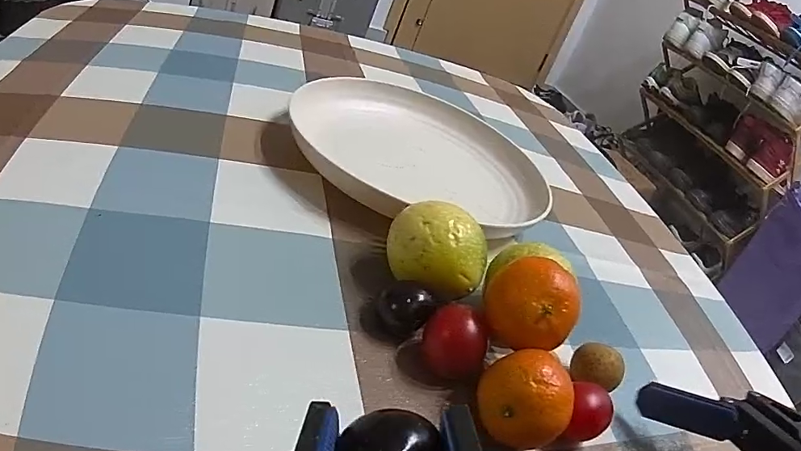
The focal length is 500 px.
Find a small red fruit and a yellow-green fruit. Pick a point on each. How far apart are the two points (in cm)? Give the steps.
Small red fruit: at (453, 346), depth ≈ 20.6 cm
Yellow-green fruit: at (435, 244), depth ≈ 22.6 cm
Difference across the image ≈ 4.5 cm
Depth difference = 22.6 - 20.6 = 2.0 cm
Total distance = √(difference across the image² + depth difference²) = √(4.5² + 2.0²) = 4.9 cm
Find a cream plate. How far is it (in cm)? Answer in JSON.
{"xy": [391, 145], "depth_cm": 36.7}
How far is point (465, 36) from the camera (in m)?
2.288
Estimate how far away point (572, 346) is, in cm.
27.2
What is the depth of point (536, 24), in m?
2.294
